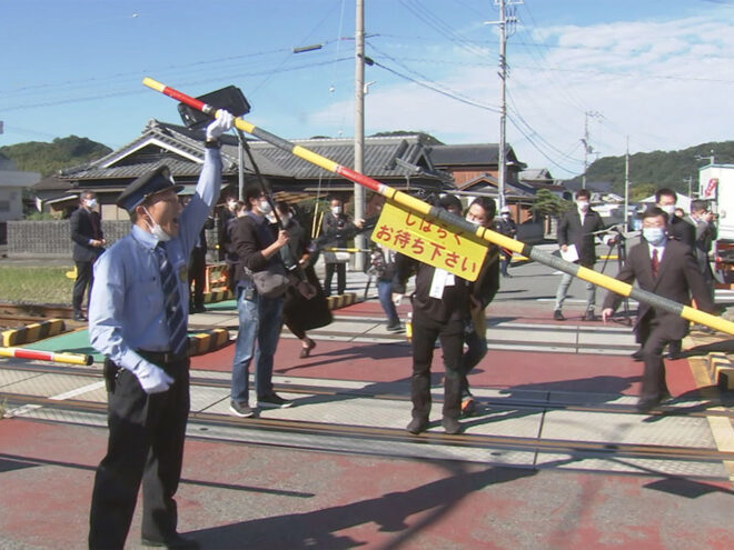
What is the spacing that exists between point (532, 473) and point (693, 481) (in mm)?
959

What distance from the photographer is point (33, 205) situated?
100ft

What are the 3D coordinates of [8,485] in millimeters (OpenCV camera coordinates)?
(-2119, 1241, 4478)

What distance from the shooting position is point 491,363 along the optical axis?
26.9ft

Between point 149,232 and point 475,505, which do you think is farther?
point 475,505

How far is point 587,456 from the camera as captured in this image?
17.0 feet

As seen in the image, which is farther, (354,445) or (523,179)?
(523,179)

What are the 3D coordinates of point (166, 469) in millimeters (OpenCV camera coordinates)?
(-985, 954, 3731)

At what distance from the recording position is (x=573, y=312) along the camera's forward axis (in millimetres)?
11999

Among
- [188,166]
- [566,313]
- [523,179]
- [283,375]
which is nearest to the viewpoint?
[283,375]

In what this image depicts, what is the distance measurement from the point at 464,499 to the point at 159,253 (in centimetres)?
226

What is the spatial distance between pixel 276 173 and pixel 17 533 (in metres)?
24.0

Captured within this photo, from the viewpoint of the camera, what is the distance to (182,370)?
3639mm

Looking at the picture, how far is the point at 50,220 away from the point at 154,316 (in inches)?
1030

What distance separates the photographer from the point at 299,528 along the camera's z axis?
13.3 ft

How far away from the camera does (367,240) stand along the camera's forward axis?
19.7 metres

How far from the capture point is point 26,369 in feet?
25.1

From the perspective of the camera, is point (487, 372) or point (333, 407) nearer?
point (333, 407)

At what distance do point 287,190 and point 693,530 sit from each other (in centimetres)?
2482

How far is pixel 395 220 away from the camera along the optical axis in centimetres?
455

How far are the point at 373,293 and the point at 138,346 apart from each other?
11096 mm

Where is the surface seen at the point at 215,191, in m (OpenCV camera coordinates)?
(-0.79, -0.43, 3.96)

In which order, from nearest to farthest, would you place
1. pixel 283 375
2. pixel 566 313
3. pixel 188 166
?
pixel 283 375 < pixel 566 313 < pixel 188 166
